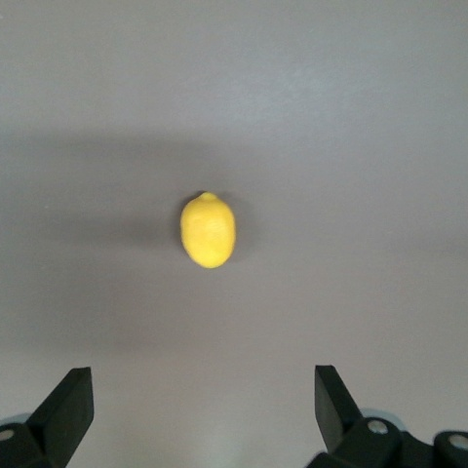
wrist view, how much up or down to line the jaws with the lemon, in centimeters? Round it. up 5
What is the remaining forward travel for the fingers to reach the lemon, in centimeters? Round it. 27
